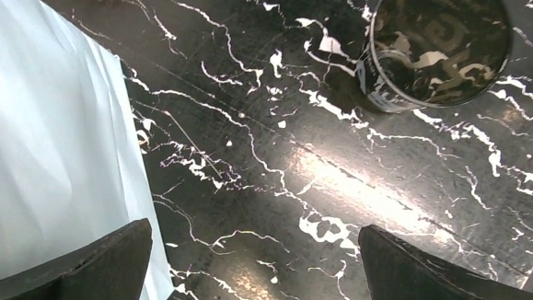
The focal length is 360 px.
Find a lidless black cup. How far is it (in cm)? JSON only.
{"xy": [437, 47], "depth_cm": 28.7}
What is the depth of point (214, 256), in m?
0.32
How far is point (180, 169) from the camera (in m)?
0.32
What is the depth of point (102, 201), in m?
0.20
